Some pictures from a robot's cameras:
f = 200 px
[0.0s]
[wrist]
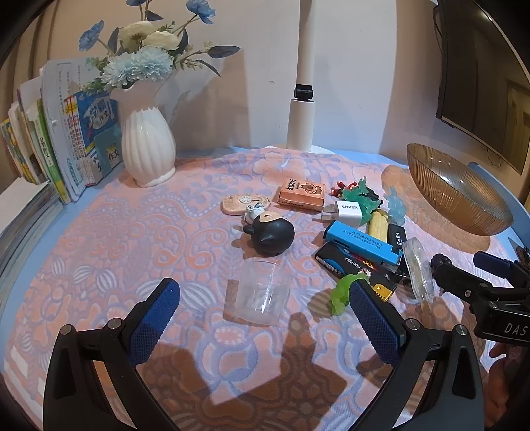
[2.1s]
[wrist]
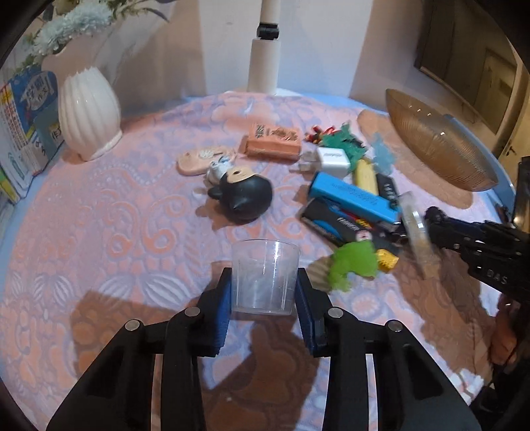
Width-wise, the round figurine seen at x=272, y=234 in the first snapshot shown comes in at 0.037 m.
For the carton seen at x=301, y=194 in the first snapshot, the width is 0.055 m.
